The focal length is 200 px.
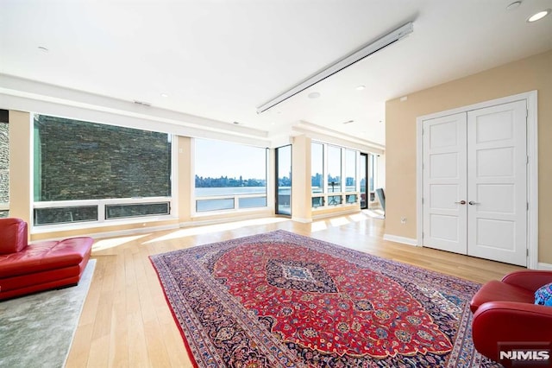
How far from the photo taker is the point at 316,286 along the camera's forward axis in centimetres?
239

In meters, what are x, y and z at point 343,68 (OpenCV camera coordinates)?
(1.01, -1.72, 2.98)

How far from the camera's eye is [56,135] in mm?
4359

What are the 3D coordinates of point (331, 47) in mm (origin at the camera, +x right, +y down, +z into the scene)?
(754, -1854, 2703)

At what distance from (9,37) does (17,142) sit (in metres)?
2.36

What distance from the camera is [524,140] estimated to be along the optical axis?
2.93 metres

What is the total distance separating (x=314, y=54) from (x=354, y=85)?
4.06 ft

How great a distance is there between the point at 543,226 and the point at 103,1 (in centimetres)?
606

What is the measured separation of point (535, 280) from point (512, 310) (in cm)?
88

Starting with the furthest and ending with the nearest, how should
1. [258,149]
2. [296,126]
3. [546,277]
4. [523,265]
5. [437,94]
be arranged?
1. [258,149]
2. [296,126]
3. [437,94]
4. [523,265]
5. [546,277]

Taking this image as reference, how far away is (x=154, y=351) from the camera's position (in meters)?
1.50

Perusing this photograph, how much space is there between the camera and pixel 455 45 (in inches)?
104

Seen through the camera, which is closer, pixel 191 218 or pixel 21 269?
pixel 21 269

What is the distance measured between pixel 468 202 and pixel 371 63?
2.86 metres

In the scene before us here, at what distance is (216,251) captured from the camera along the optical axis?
3.62 meters

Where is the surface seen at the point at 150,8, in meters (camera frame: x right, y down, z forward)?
(-1.31, -1.84, 2.09)

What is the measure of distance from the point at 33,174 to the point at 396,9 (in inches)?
264

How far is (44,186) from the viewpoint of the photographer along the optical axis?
4.26 metres

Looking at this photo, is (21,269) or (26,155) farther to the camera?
(26,155)

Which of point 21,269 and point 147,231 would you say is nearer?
point 21,269

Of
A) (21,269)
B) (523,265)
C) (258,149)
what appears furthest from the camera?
(258,149)

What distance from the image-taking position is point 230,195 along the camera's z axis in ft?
22.6

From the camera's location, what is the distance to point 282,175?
7621 millimetres
